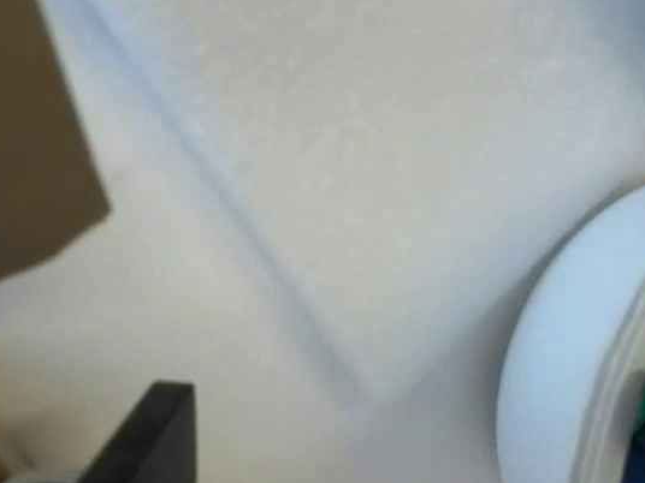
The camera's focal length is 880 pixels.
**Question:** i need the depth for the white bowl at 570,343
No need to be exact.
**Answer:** About 19 cm

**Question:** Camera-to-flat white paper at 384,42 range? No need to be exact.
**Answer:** About 19 cm

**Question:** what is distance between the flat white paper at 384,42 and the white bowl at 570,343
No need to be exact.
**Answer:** About 8 cm

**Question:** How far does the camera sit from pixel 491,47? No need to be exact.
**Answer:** About 21 cm

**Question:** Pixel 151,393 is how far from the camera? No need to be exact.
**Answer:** About 14 cm

